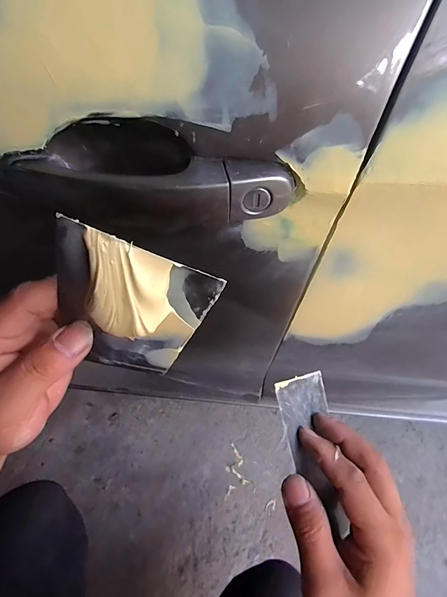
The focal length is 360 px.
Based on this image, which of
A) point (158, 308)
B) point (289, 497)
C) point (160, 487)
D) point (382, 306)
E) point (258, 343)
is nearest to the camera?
point (158, 308)

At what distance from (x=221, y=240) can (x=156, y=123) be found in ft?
0.316

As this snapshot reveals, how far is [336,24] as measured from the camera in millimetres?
188

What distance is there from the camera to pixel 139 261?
0.484 feet

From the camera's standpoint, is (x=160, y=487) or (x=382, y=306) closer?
(x=382, y=306)

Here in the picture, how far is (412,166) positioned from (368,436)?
888mm

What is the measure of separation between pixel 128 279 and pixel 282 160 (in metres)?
0.135

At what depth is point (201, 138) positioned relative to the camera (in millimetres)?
225

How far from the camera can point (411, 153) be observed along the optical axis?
0.224 metres

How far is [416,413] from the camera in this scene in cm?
68.2

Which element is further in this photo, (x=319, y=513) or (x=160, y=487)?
(x=160, y=487)

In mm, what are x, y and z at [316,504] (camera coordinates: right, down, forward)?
(59, 130, 224)

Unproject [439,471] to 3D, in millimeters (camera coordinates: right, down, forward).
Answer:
(559, 447, 920)

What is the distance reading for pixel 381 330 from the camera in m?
0.394

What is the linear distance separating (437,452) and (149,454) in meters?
0.756

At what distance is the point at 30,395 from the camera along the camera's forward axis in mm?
183

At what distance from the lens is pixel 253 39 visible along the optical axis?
7.58 inches

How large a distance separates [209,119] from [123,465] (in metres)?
0.833

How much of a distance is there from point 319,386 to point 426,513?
82.1 centimetres

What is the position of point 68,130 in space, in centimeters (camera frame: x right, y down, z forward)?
(-10.2, -11.0, 23.3)

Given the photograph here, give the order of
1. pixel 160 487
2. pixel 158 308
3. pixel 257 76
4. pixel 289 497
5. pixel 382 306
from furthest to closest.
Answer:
pixel 160 487
pixel 382 306
pixel 289 497
pixel 257 76
pixel 158 308

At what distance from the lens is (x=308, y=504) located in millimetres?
224
